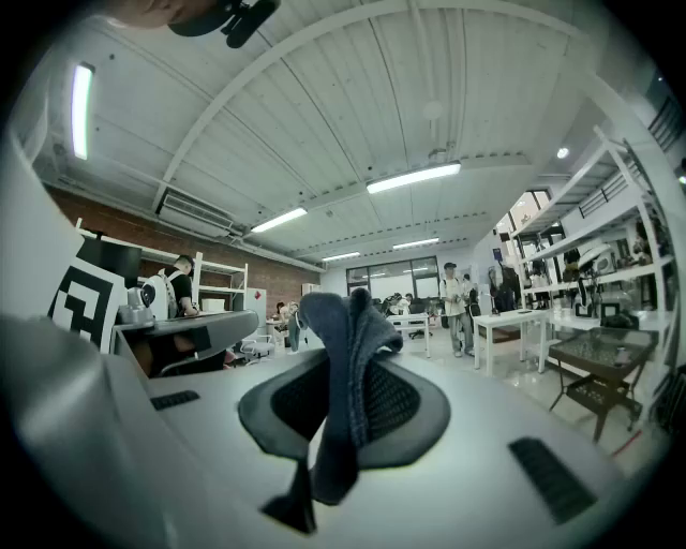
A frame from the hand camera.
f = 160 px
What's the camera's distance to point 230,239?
3.125 meters.

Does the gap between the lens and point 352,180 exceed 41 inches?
Yes.

